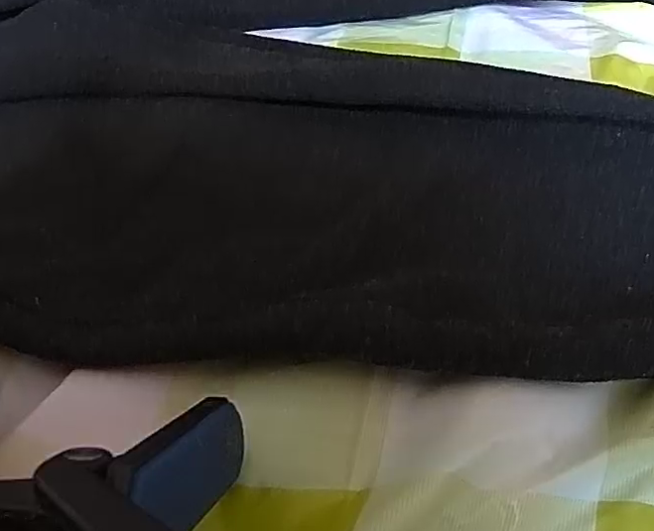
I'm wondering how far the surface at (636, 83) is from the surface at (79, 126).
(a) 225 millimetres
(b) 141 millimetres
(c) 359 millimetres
a
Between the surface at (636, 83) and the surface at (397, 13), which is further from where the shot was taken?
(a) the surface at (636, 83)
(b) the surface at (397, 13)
b
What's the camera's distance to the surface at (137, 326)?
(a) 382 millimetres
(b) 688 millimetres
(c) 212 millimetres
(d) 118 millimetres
c
